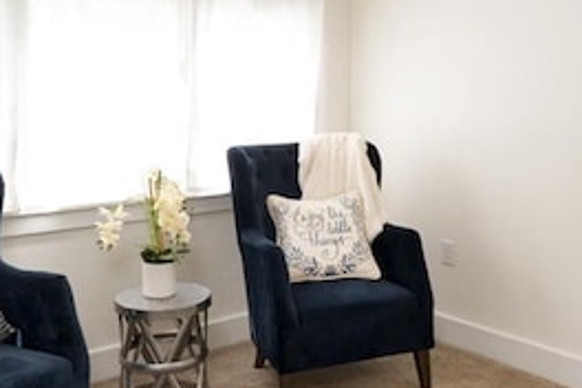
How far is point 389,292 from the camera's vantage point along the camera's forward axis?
10.1ft

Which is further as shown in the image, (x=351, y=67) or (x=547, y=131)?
(x=351, y=67)

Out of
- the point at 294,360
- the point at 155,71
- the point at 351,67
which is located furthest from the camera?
the point at 351,67

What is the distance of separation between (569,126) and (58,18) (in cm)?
235

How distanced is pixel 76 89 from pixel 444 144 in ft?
6.24

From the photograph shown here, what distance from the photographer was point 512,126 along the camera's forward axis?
3386mm

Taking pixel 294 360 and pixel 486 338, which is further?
pixel 486 338

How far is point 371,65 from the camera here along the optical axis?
411 cm

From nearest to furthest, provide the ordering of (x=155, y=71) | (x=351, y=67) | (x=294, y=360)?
1. (x=294, y=360)
2. (x=155, y=71)
3. (x=351, y=67)

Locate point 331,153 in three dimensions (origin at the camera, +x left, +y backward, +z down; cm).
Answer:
(-20, -350, -21)

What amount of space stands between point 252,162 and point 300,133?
2.34 feet

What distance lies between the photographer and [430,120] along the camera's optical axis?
3.80m

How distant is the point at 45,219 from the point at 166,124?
2.45ft

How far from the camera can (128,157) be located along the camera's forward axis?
3.36 m

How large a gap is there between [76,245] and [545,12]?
2.41 metres

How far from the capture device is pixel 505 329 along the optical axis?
3546mm

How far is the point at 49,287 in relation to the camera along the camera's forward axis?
93.7 inches

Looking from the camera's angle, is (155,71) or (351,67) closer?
(155,71)

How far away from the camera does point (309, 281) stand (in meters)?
3.20

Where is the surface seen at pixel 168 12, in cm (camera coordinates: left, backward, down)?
(61, -340, -91)

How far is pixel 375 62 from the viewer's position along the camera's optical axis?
4.08 m

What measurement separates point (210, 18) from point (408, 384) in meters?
2.00

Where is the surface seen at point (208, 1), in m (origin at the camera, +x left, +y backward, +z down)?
(0.43, -3.53, -1.00)
